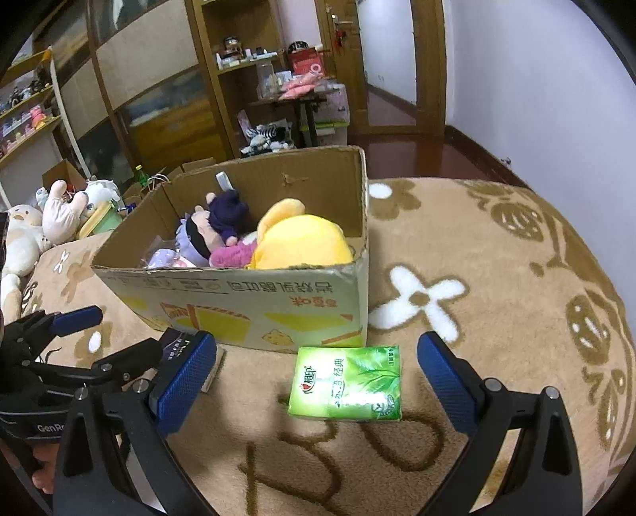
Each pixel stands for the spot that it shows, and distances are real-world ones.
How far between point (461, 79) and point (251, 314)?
2033 mm

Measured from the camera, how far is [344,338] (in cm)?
15.9

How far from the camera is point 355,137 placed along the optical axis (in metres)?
1.714

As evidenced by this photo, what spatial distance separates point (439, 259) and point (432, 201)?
0.106 m

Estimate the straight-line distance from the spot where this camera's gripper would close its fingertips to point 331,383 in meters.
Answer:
0.046

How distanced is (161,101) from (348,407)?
1605 millimetres

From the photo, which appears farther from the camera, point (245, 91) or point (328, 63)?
point (328, 63)

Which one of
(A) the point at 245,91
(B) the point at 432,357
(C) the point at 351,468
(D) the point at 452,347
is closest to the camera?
(B) the point at 432,357

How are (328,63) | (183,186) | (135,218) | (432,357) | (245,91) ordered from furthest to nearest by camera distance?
(328,63)
(245,91)
(183,186)
(135,218)
(432,357)

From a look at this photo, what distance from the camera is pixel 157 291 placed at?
14.9 cm

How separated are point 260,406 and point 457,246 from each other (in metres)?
0.250

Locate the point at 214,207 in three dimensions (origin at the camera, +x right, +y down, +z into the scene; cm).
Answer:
(-11.0, -6.1, 24.3)

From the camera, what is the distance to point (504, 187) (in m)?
0.308

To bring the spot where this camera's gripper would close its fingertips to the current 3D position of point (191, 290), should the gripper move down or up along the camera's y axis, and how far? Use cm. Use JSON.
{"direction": "up", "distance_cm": 2.0}

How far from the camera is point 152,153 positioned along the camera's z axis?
117.8 cm

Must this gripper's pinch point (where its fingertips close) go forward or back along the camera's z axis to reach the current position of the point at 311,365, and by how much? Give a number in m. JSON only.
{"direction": "forward", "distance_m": 0.029}

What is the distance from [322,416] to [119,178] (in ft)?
6.506

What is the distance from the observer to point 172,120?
1.063 meters

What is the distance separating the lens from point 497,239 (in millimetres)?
233

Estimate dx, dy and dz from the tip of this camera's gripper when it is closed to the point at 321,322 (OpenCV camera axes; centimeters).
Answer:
(0.2, -0.1, 1.6)

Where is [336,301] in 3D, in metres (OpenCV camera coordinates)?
(0.010, 0.020, 0.125)

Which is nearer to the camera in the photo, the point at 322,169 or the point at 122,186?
the point at 322,169

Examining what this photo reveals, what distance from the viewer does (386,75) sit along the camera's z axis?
1376 millimetres

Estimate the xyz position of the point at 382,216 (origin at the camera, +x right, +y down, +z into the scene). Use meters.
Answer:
(0.081, -0.058, 0.293)

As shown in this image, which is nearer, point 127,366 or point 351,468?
point 127,366

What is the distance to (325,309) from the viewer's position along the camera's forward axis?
13.2 cm

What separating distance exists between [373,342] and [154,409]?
0.169 meters
